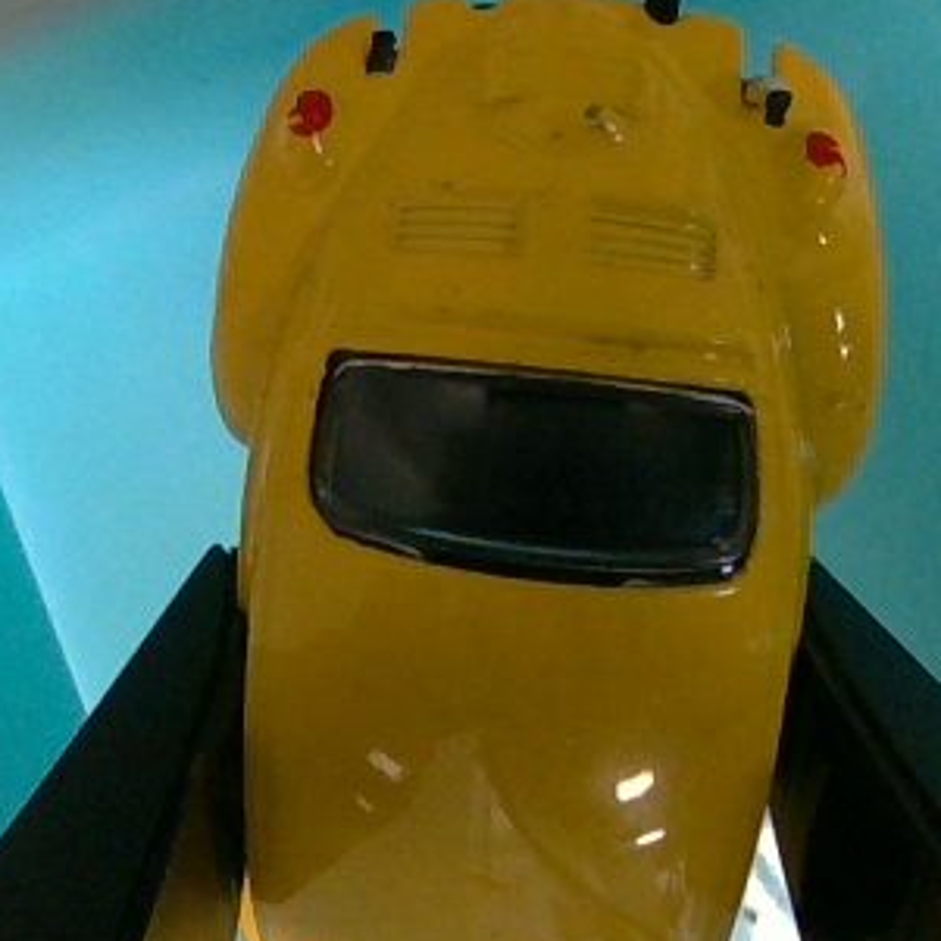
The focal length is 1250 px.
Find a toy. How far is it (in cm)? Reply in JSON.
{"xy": [529, 564], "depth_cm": 7.3}
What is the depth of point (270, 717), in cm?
7.7
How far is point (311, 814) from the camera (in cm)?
7.7
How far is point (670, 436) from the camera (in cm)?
7.3
